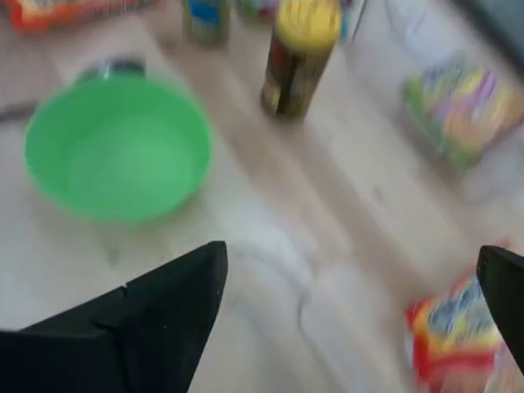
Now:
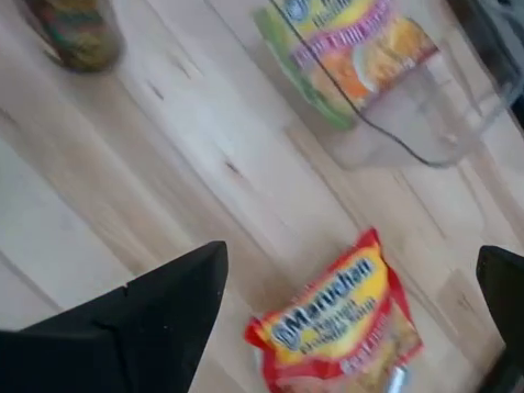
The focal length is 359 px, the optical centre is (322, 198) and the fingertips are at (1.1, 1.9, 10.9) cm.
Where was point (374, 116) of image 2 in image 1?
[486, 163]
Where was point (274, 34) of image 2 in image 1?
[415, 99]
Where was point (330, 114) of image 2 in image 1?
[454, 157]
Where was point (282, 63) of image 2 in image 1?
[419, 120]
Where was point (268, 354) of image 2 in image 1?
[421, 343]
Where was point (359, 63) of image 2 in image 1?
[477, 119]
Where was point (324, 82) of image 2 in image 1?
[451, 132]
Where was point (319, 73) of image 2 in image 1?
[447, 125]
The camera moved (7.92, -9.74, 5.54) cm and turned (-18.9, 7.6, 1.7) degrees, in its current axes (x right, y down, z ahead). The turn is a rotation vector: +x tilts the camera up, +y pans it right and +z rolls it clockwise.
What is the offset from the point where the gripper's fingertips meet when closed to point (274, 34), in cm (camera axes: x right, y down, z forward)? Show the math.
Same point in image 1: (415, 99)
Lens distortion: small
Without the rotation = (415, 99) rotated by (18.9, -7.6, -1.7) degrees = (371, -45)
Disparity in x = 371 - 274 = 97 px
Pixels from centre = 371 - 322 = 49 px
Depth = (focal length × move right - pixels from centre × move ahead) / disparity = (359 × 7.92 - 49 × 5.54) / 97 = (2843.28 - 271.46) / 97 = 2571.82 / 97 = 26.5 cm
Right of the camera = (x - centre x) × depth / focal length = (274 - 322) × 26.5 / 359 = -3.5 cm
Down from the camera = (y - centre y) × depth / focal length = (34 - 198) × 26.5 / 359 = -12.1 cm
From the fingertips = (right, down, depth) - fingertips = (-3.5, -12.1, 26.5) - (1.1, 1.9, 10.9) = (-4.6, -14.0, 15.6) cm
Is that point where the fingertips would close? no
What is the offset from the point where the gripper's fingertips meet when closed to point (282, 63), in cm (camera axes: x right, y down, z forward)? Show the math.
Same point in image 1: (419, 120)
Lens distortion: small
Without the rotation = (419, 120) rotated by (18.9, -7.6, -1.7) degrees = (374, -17)
Disparity in x = 374 - 282 = 92 px
Pixels from centre = 374 - 322 = 52 px
Depth = (focal length × move right - pixels from centre × move ahead) / disparity = (359 × 7.92 - 52 × 5.54) / 92 = (2843.28 - 288.08) / 92 = 2555.2 / 92 = 27.8 cm
Right of the camera = (x - centre x) × depth / focal length = (282 - 322) × 27.8 / 359 = -3.1 cm
Down from the camera = (y - centre y) × depth / focal length = (63 - 198) × 27.8 / 359 = -10.5 cm
From the fingertips = (right, down, depth) - fingertips = (-3.1, -10.5, 27.8) - (1.1, 1.9, 10.9) = (-4.2, -12.4, 16.9) cm
Is that point where the fingertips would close? no
